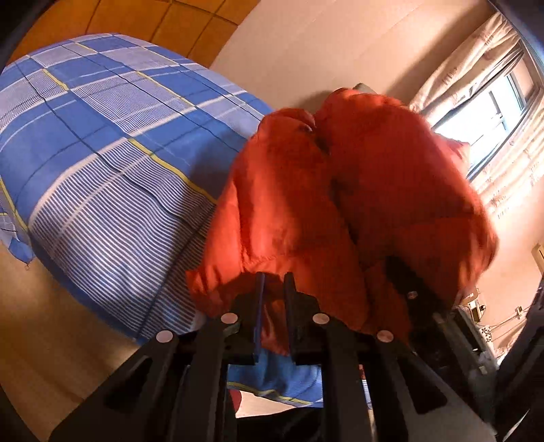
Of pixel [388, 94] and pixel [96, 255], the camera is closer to pixel [96, 255].
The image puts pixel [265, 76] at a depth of 1185 mm.
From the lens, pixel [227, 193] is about 150 mm away.
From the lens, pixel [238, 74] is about 1199 mm away.
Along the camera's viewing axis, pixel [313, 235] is 138 mm out.
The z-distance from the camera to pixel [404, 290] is 103 mm.
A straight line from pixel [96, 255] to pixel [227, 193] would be 108 mm long.
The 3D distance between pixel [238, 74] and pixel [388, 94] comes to 1066 mm.
